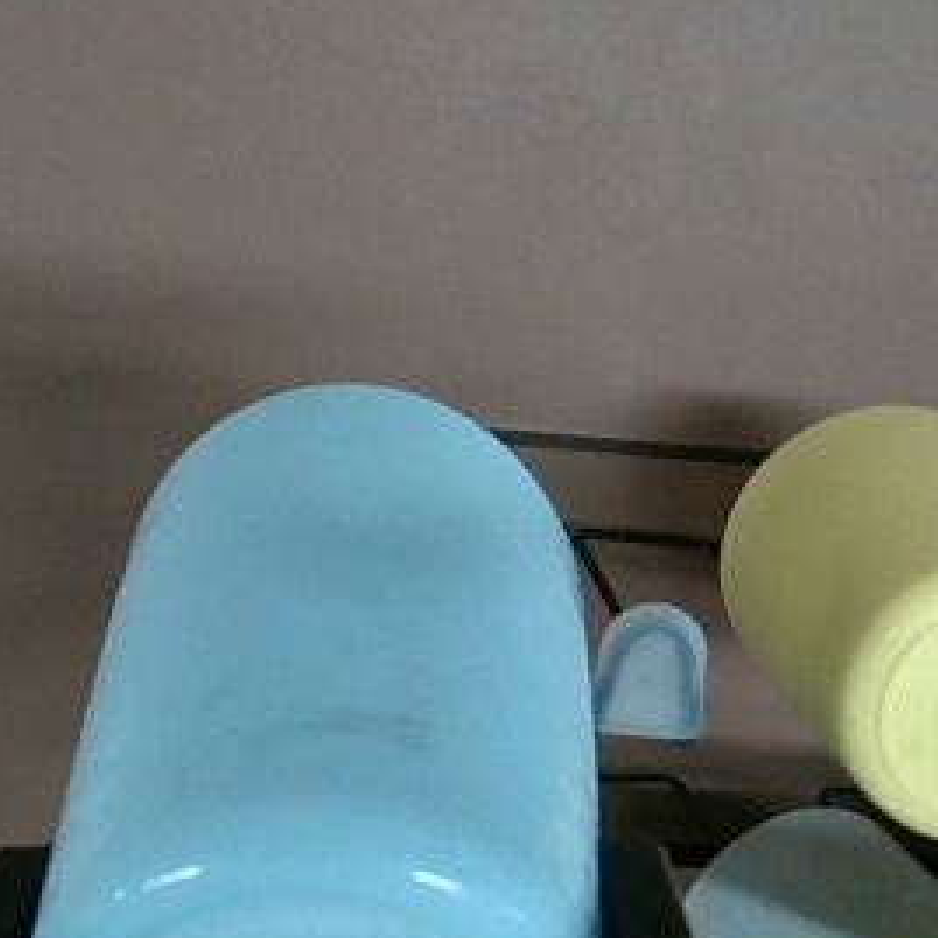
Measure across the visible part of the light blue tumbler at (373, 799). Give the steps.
Actual span ~ 5.9 cm
Edge pixels: (64, 799), (600, 799)
Span in the image = 600 - 64 = 536 px
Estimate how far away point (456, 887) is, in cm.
12.8
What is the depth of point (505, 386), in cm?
39.3
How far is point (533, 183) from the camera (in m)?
0.382
